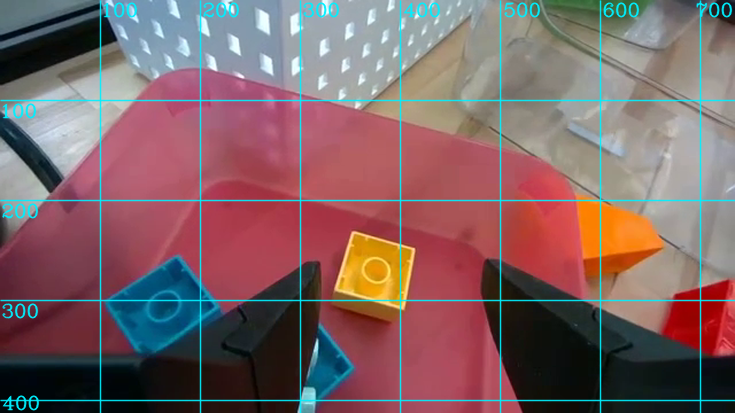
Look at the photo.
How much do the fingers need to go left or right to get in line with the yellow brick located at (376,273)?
left by 0.8 centimeters
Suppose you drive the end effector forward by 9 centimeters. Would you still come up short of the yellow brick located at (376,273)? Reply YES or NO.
NO
